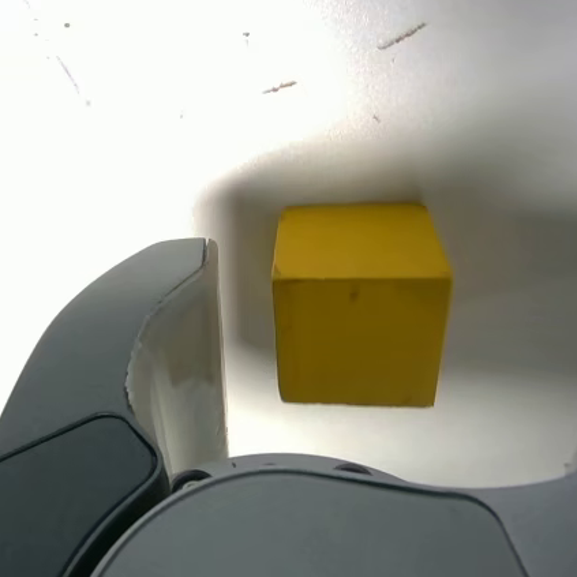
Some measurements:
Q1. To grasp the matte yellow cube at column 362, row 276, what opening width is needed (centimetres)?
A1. Around 4.0 cm

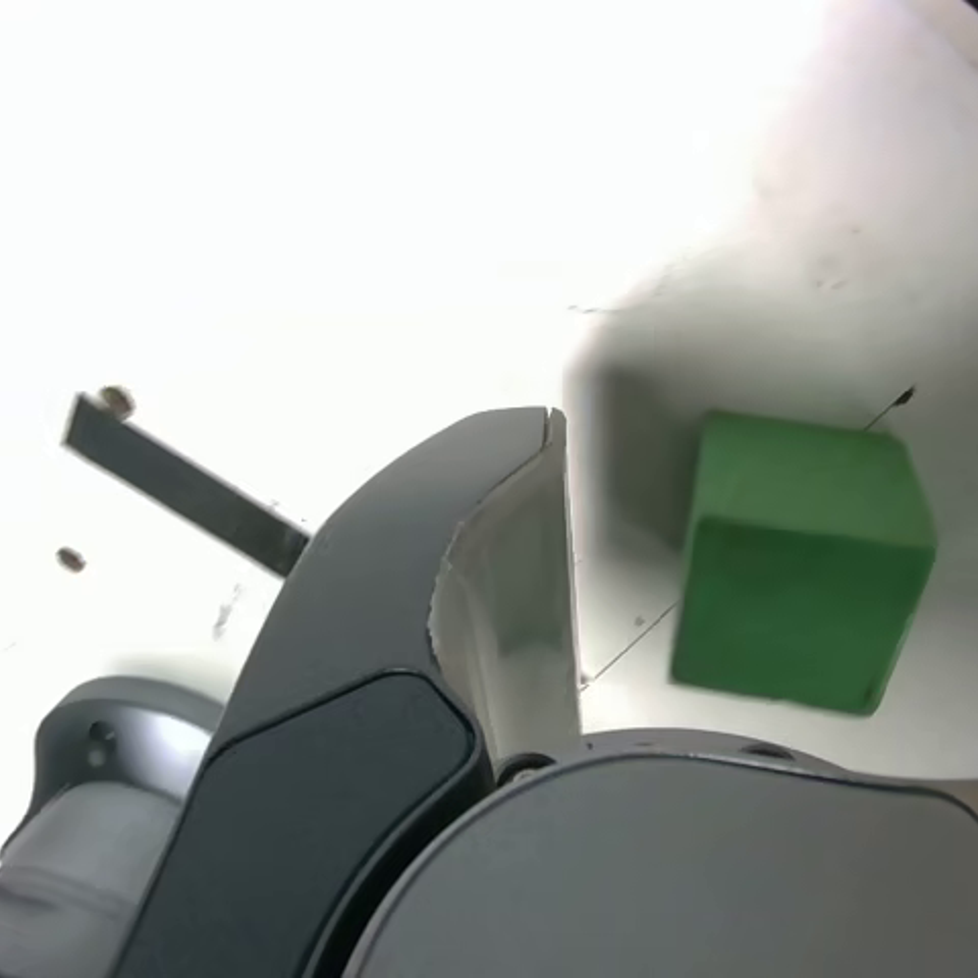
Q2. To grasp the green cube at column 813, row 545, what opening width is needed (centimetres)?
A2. Around 3.8 cm

